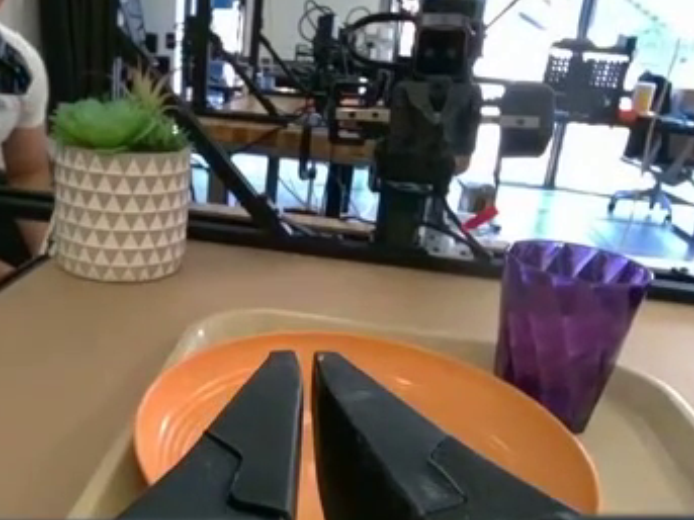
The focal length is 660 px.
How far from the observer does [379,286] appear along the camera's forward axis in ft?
2.35

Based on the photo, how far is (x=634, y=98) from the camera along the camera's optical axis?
4.07 m

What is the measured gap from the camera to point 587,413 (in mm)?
463

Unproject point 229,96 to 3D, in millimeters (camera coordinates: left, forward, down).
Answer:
(396, 2164, -545)

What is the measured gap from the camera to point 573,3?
165.36 inches

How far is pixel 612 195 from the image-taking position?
13.996 feet

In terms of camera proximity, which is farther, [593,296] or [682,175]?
[682,175]

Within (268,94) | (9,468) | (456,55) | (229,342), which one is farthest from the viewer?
(268,94)

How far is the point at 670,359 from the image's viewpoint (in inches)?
24.59

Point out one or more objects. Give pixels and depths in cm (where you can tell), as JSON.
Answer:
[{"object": "person", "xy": [23, 152]}, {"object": "plant pot", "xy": [120, 187], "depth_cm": 59.8}]

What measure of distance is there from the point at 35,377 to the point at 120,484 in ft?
0.50

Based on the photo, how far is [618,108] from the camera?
4.04m

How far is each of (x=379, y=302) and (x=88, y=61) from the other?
0.43m

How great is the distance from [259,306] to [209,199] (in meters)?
0.32

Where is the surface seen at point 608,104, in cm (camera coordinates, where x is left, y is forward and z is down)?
(-148.4, 404.6, -89.8)

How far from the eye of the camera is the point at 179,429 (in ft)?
1.23

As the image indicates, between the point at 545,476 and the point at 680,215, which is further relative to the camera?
the point at 680,215

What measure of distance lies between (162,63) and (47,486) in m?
0.53
